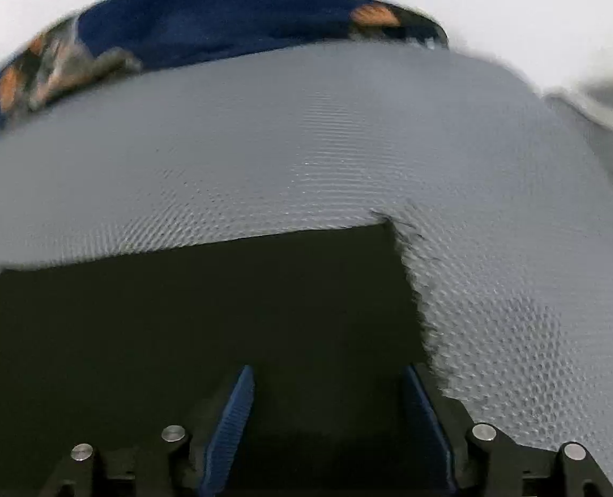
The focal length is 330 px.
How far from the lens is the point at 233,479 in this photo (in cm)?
10.7

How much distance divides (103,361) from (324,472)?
0.120m

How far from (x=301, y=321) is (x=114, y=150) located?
0.236m

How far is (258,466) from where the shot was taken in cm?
11.0

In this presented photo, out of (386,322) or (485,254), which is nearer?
(386,322)

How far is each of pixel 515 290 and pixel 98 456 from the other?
0.191 m

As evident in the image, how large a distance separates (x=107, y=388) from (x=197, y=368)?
53 mm

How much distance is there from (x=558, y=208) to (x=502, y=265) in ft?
0.270

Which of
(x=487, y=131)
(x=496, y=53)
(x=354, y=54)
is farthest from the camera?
(x=496, y=53)

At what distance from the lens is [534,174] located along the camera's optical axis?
200 millimetres

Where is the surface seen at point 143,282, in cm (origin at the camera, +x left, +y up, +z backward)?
(8.9, -1.7, -16.5)

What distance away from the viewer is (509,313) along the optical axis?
0.141m

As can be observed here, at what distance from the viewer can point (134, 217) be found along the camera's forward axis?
19.9cm

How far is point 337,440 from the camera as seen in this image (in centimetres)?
11.4

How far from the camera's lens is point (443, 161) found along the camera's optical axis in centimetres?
20.7

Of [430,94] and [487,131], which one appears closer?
[487,131]

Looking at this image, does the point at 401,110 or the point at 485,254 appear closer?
the point at 485,254

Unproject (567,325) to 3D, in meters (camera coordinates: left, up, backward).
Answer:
(-0.139, -0.037, -0.133)

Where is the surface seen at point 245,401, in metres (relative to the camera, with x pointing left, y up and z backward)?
(0.022, -0.054, -0.107)

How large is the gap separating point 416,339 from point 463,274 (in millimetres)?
47

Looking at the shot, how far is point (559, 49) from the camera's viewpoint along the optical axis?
0.361 metres

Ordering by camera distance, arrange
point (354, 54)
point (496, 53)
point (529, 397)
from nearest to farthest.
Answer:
point (529, 397)
point (354, 54)
point (496, 53)

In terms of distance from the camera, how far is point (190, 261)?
0.170m
